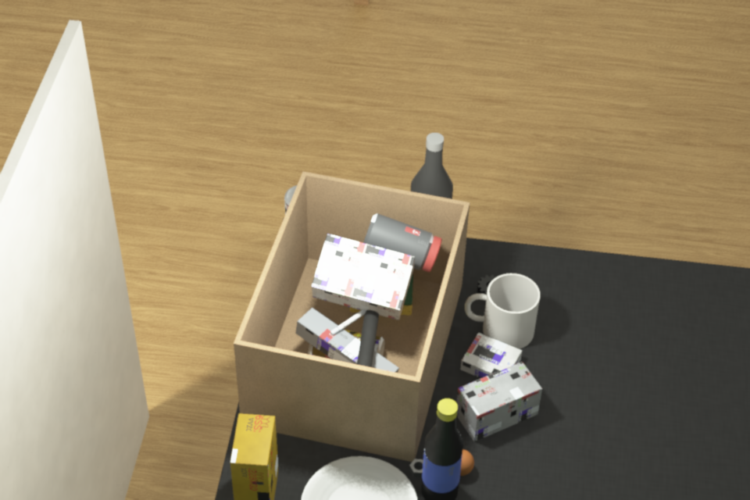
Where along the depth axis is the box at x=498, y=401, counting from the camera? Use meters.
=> About 2.30 m
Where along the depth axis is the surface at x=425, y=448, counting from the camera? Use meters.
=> About 2.17 m
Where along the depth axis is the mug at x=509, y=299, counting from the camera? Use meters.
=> About 2.50 m
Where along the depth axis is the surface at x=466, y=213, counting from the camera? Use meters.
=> About 2.39 m
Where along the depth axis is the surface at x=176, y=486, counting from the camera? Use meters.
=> About 3.13 m
